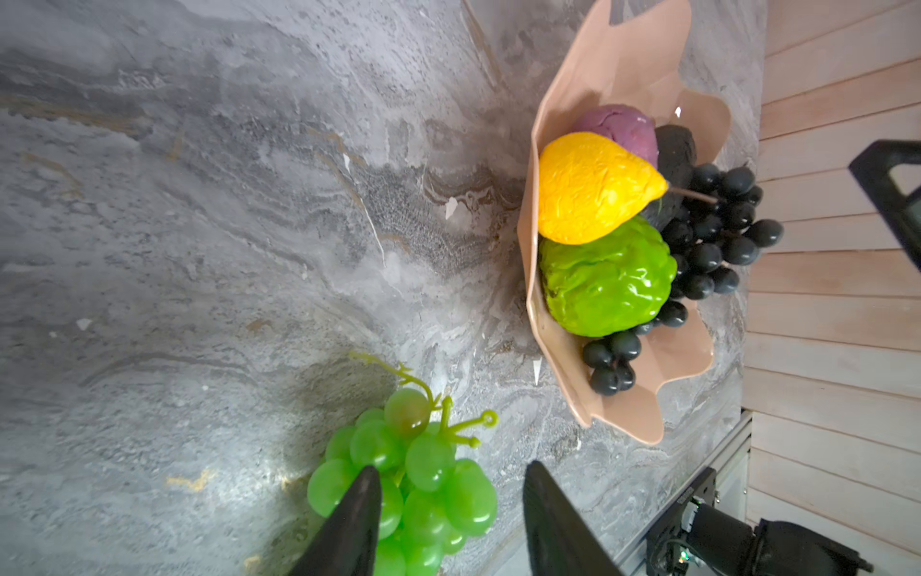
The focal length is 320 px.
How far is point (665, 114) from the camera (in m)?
0.24
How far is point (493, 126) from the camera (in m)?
0.20
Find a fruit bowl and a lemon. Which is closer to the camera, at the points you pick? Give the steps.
Fruit bowl: pixel (621, 61), depth ~ 20.1 cm
Lemon: pixel (596, 185), depth ~ 14.5 cm
Compare the depths: 14.5 < 20.1
Closer to the camera: lemon
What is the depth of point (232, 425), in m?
0.14
